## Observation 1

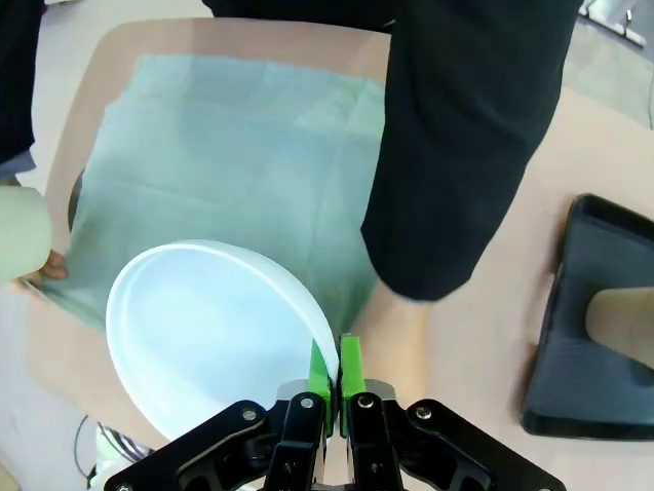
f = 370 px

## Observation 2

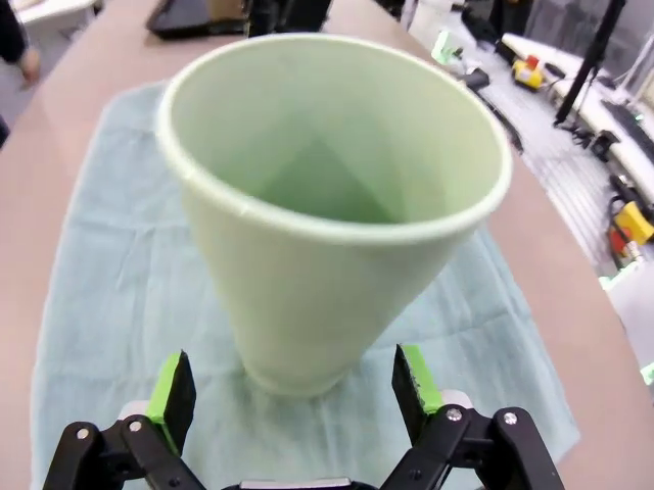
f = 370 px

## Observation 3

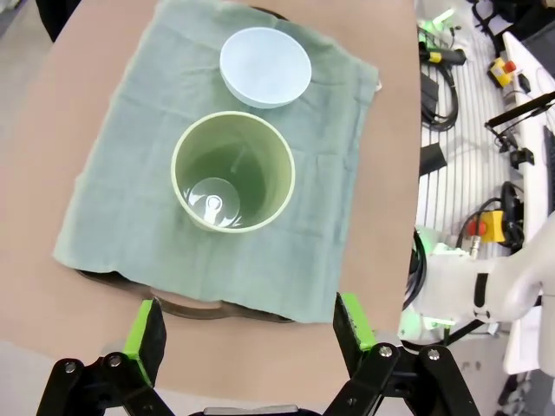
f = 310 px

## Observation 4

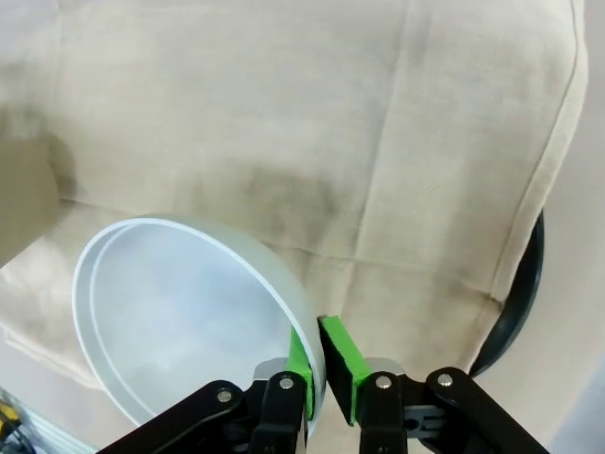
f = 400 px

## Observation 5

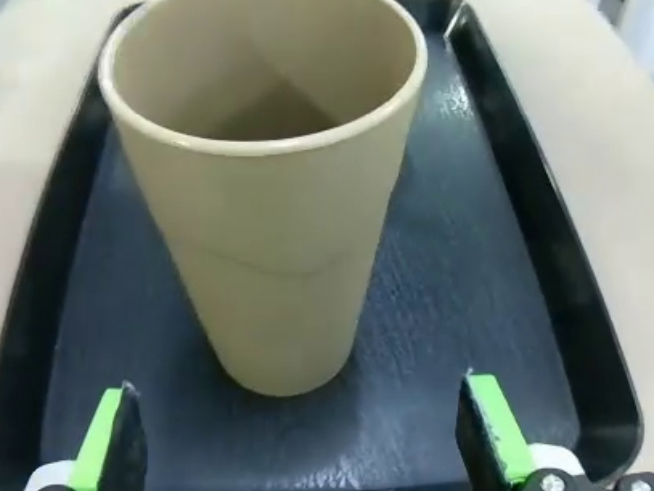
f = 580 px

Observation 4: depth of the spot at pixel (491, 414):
9 cm
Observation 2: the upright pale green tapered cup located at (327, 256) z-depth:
6 cm
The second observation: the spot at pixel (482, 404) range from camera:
20 cm
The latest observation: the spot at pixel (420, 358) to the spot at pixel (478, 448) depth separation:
16 cm
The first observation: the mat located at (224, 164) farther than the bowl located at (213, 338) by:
25 cm
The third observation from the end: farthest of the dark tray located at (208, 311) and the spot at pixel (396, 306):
the spot at pixel (396, 306)
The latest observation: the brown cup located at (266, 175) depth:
13 cm
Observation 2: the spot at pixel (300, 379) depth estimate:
15 cm
